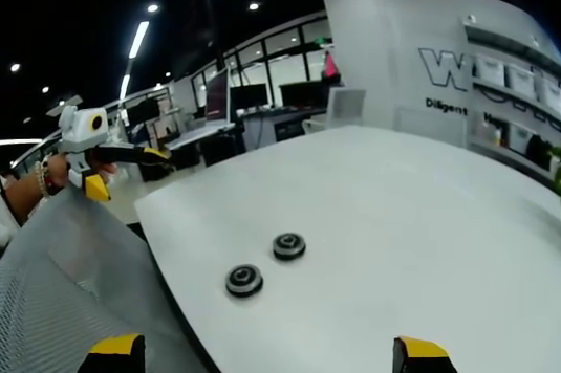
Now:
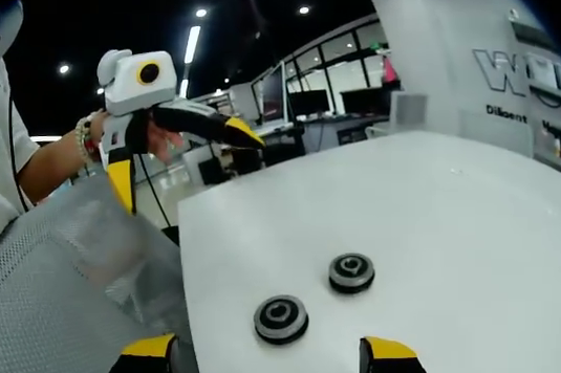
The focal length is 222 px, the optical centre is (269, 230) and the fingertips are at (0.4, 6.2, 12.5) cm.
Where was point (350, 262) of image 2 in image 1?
[288, 239]
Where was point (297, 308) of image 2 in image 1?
[254, 272]
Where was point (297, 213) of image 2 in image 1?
[242, 205]
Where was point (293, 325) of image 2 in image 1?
[252, 283]
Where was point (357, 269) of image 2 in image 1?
[292, 243]
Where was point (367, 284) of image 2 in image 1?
[301, 253]
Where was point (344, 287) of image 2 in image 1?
[284, 255]
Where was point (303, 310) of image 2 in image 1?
[259, 273]
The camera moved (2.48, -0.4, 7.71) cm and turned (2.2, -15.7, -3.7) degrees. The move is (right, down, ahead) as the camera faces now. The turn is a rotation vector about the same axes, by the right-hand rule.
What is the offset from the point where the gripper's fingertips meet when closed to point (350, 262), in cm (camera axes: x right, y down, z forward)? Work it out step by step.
Same point in image 1: (288, 239)
Lens distortion: too large to triangulate
Depth by eye ≈ 19.4 cm
Right of the camera ≈ 7.5 cm
Down from the camera ≈ 3.0 cm
From the fingertips = (right, down, depth) - fingertips = (7.5, 3.0, 19.4) - (0.4, 6.2, 12.5) = (7.1, -3.2, 6.9) cm
Would closing now pinch that exact spot? no
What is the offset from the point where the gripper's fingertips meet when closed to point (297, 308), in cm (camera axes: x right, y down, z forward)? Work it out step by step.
Same point in image 1: (254, 272)
Lens distortion: too large to triangulate
Depth by eye ≈ 16.5 cm
Right of the camera ≈ 2.2 cm
Down from the camera ≈ 6.1 cm
From the fingertips = (right, down, depth) - fingertips = (2.2, 6.1, 16.5) - (0.4, 6.2, 12.5) = (1.8, -0.1, 4.0) cm
Would closing now pinch that exact spot? no
